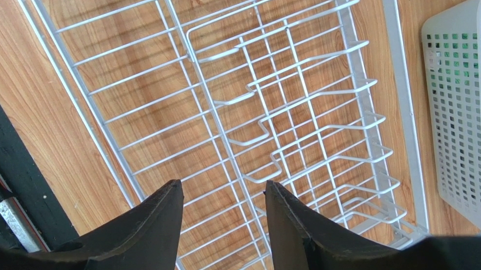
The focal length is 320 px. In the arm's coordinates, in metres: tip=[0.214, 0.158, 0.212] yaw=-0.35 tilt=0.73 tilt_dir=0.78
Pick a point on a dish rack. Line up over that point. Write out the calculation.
Dish rack: at (250, 112)
Going straight down, the gripper lands at: (162, 129)
Offset right in the image ≈ 0.104 m
Offset up in the image ≈ 0.009 m
Image right, in the arm's axes = (cos(yaw), sin(yaw)) = (cos(-0.35), sin(-0.35)) = (0.939, -0.343)
Image up, in the arm's axes = (-sin(yaw), cos(yaw)) = (0.343, 0.939)
Move = offset right * image right + offset up * image up = 0.104 * (0.939, -0.343) + 0.009 * (0.343, 0.939) = (0.101, -0.027) m
Target = tip + move = (0.214, 0.158) + (0.101, -0.027) = (0.315, 0.131) m
Distance to move = sqrt(0.101^2 + (-0.027)^2) = 0.105 m
Already lined up (within 0.02 m)? 0.105 >= 0.02, so no
